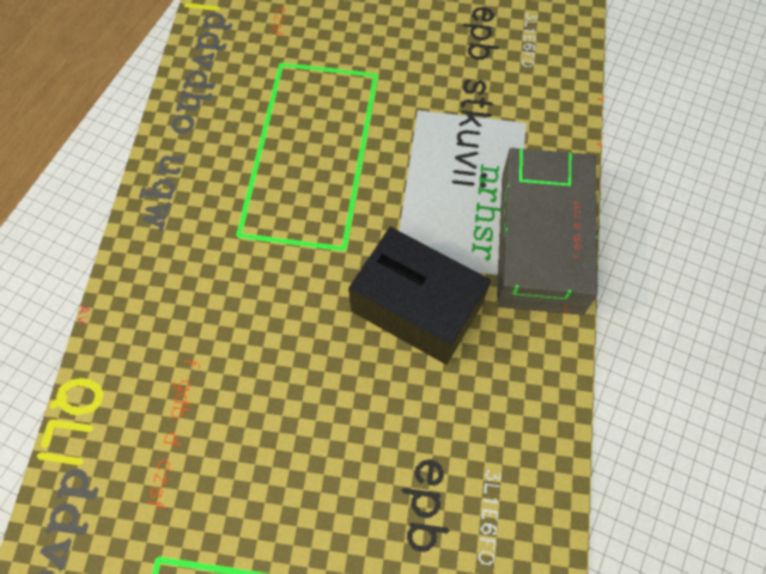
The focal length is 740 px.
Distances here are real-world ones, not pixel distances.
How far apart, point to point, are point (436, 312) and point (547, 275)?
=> 7.2 centimetres.
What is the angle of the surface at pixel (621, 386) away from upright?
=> 90°.
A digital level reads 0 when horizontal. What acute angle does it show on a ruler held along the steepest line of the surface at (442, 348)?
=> 90°.
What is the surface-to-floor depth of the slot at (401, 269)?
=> 1.1 centimetres.
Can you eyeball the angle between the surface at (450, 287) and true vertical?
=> 90°.
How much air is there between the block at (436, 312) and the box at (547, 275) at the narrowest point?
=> 0.8 centimetres.
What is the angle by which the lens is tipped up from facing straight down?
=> 23°.
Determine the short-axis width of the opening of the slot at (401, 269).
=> 0.7 centimetres.
